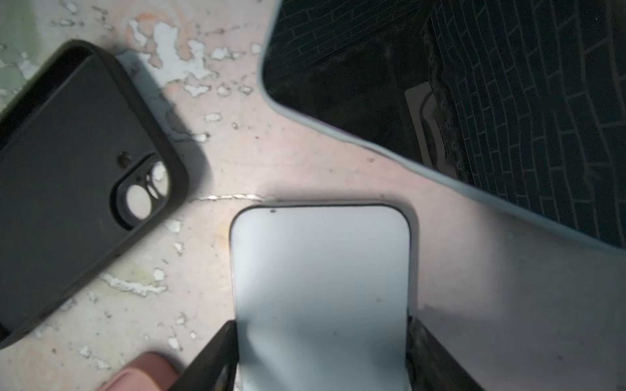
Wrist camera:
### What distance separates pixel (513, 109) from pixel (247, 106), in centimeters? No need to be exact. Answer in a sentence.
The real-world distance between pixel (513, 109) and pixel (247, 106) is approximately 10 centimeters.

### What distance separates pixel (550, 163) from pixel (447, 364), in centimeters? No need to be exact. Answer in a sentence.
The real-world distance between pixel (550, 163) and pixel (447, 364) is approximately 7 centimeters.

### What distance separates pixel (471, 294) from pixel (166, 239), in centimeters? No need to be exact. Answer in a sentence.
The real-world distance between pixel (471, 294) and pixel (166, 239) is approximately 14 centimeters.

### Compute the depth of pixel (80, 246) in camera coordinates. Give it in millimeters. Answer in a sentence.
The camera sees pixel (80, 246) at a depth of 102 millimeters.

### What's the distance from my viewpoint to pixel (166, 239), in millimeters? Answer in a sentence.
In camera coordinates, pixel (166, 239) has a depth of 104 millimeters.

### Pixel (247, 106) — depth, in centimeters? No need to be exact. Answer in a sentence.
The distance between the lens and pixel (247, 106) is 9 centimeters.

